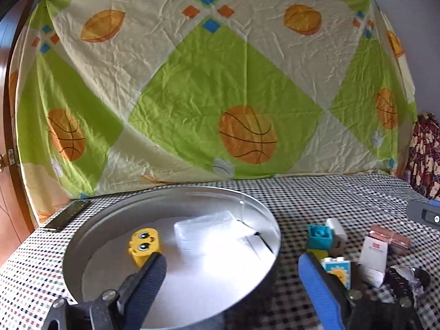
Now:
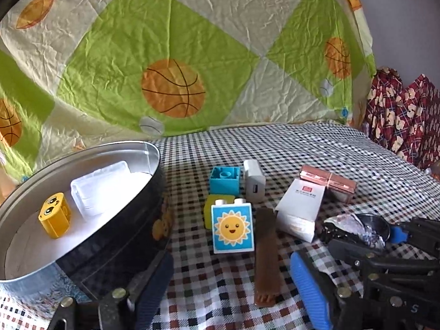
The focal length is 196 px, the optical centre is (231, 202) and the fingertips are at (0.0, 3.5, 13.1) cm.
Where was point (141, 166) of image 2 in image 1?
[233, 213]
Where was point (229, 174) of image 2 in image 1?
[322, 233]
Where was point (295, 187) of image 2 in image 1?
[368, 244]
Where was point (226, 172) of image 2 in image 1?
[319, 230]
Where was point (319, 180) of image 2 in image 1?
[384, 238]
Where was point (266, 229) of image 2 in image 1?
[354, 279]
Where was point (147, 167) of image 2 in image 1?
[241, 216]
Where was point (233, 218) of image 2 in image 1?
[338, 271]
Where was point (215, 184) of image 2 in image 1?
[313, 241]
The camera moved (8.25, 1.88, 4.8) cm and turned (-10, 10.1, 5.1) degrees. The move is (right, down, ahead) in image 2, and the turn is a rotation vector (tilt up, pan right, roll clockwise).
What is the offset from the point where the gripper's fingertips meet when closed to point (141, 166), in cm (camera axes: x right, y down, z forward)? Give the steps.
In image 1: (233, 213)
Lens distortion: too large to triangulate
Depth by eye ≈ 27.8 cm
Right of the camera ≈ -14.0 cm
Down from the camera ≈ -5.5 cm
Offset = (right, down, depth) - fingertips = (-14.0, -5.5, 27.8) - (0.0, 3.5, 13.1) = (-14.0, -9.0, 14.7) cm
Would the fingertips close on that exact spot? no
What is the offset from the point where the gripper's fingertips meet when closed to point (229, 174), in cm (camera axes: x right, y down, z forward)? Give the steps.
In image 1: (322, 233)
Lens distortion: too large to triangulate
Depth by eye ≈ 21.9 cm
Right of the camera = (x - centre x) * depth / focal length = (229 - 231) * 21.9 / 196 = -0.2 cm
Down from the camera = (y - centre y) * depth / focal length = (174 - 202) * 21.9 / 196 = -3.1 cm
Offset = (right, down, depth) - fingertips = (-0.2, -3.1, 21.9) - (0.0, 3.5, 13.1) = (-0.2, -6.6, 8.8) cm
Would the fingertips close on that exact spot? no
